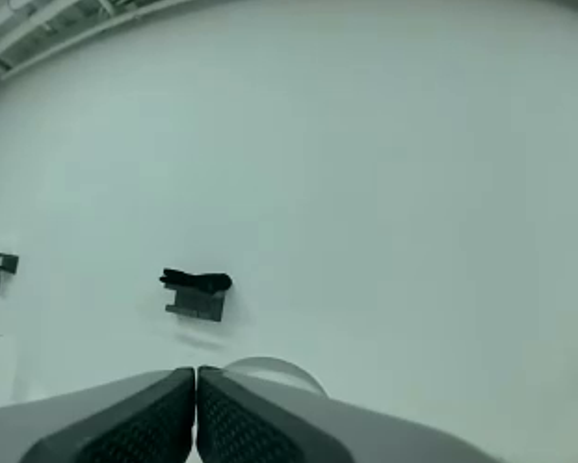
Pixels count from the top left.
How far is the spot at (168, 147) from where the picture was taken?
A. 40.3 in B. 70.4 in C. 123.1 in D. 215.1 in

A. 40.3 in

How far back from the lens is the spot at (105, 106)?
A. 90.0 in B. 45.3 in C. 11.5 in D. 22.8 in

B. 45.3 in

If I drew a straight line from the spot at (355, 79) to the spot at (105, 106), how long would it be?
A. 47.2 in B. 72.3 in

A. 47.2 in

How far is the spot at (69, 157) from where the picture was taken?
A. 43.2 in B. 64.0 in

A. 43.2 in

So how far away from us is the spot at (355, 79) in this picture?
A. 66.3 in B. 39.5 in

B. 39.5 in

